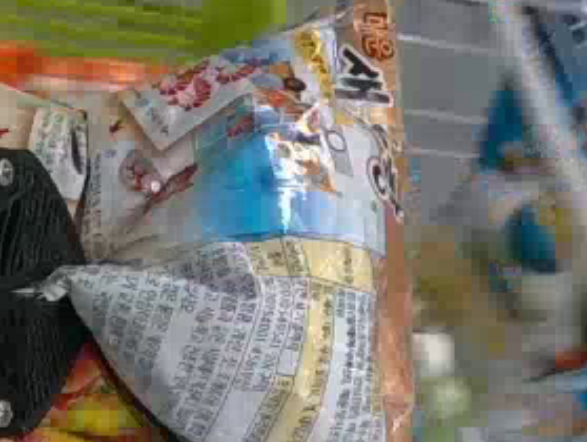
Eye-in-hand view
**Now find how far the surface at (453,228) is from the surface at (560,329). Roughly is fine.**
Around 12 cm.

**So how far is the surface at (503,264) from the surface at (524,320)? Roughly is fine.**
My estimate is 4 cm.

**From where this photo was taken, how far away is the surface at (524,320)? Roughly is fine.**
The depth is 52 cm.

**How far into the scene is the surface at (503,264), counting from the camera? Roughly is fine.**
Its depth is about 54 cm.

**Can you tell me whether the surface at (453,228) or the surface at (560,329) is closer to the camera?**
Going with the surface at (560,329).

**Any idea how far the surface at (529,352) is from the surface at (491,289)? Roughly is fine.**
Estimated: 5 cm.

